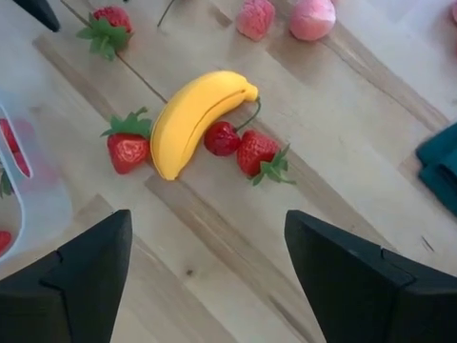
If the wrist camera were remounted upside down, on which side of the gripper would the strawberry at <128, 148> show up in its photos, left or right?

right

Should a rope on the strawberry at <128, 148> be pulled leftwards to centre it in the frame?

no

